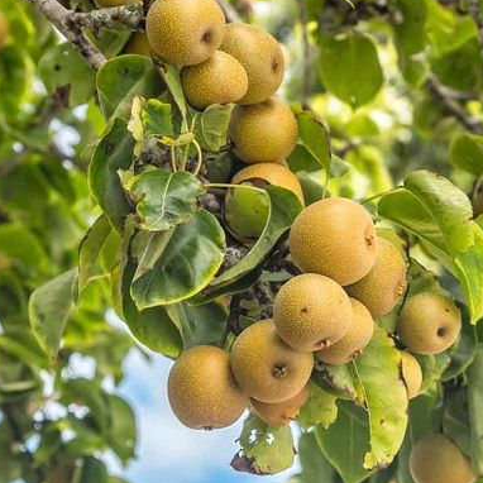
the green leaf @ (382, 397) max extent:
0.11 metres.
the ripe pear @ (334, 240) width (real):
0.07 metres.
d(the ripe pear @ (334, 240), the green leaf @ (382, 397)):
0.14 metres.
